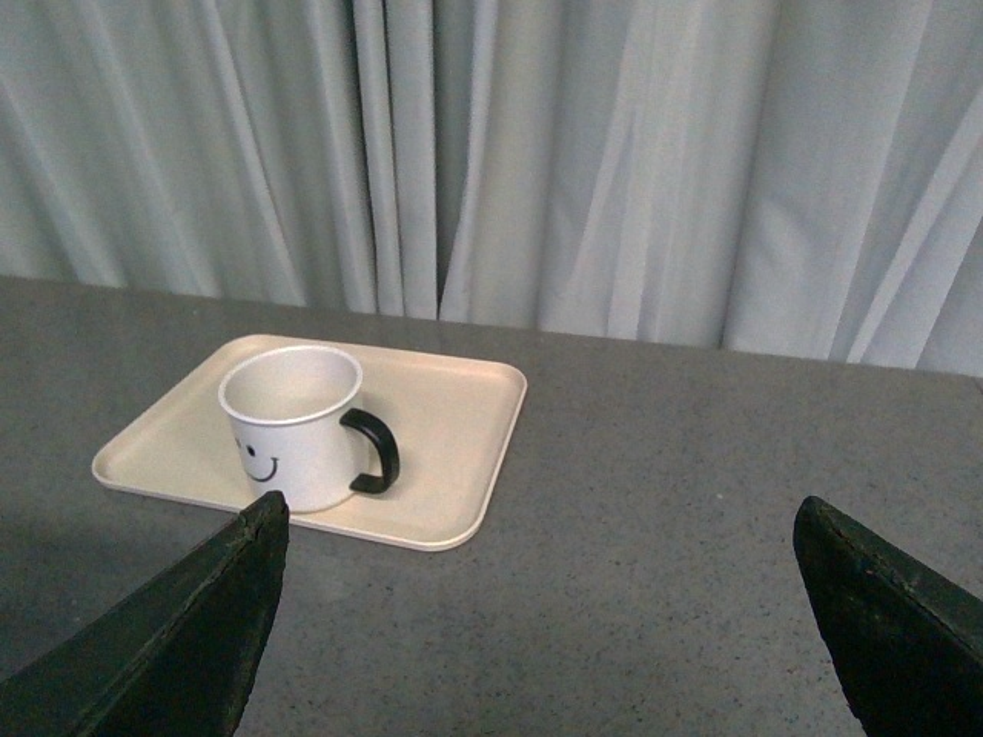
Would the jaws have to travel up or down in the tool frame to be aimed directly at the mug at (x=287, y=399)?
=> down
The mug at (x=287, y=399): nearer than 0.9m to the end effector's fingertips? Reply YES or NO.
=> YES
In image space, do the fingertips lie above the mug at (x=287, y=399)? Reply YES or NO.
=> NO
